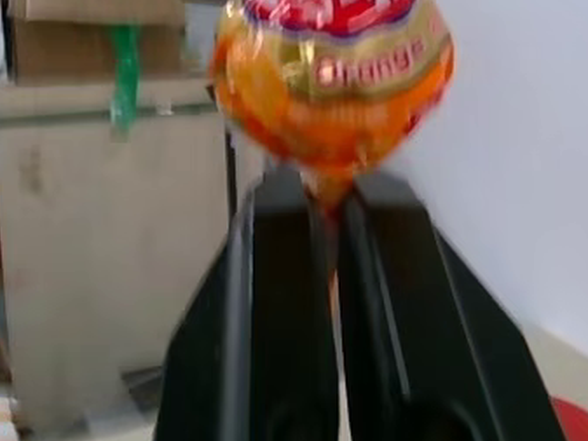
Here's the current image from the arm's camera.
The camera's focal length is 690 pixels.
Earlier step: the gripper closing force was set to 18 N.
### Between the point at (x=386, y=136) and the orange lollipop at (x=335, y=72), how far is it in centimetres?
1.1 centimetres

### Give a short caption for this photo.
Black gripper holding a wrapped orange lollipop

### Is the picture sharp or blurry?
Blurry overall

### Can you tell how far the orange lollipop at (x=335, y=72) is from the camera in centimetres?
8.1 centimetres

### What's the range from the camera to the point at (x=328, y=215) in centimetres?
8.8 centimetres

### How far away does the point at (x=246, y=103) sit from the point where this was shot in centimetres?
8.7 centimetres

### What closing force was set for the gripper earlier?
18 N

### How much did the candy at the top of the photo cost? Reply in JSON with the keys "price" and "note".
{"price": null, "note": "The price can't be told from the photo."}

